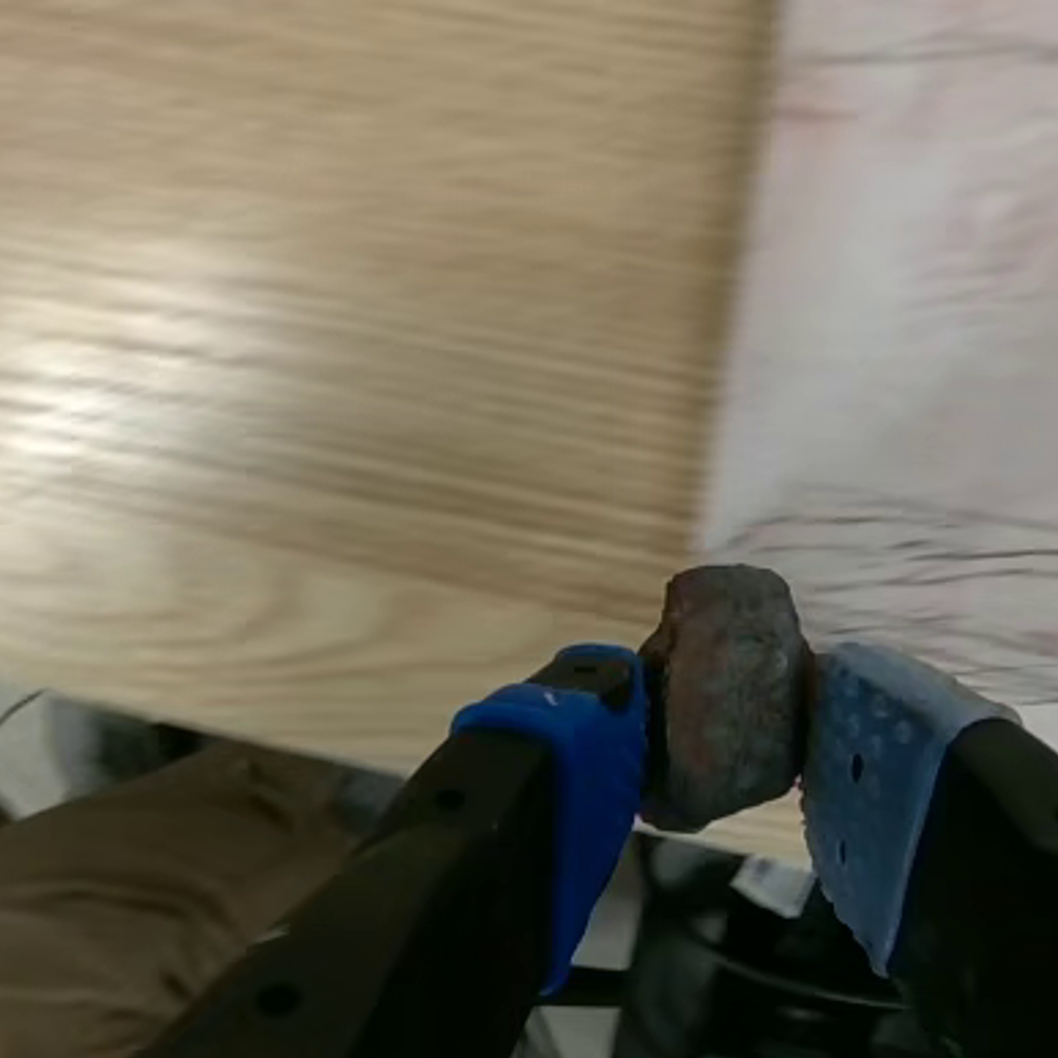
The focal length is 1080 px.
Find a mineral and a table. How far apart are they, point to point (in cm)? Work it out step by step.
Mineral: pixel (731, 693), depth: about 14.1 cm
Table: pixel (135, 329), depth: about 13.4 cm
Offset in the image plane: about 8.8 cm
Depth offset = 14.1 - 13.4 = 0.7 cm
Distance = sqrt(offset in the image plane^2 + depth offset^2) = sqrt(8.8^2 + 0.7^2) = 8.8 cm
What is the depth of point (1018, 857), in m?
0.103
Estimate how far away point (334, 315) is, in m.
0.129
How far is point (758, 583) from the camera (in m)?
0.133
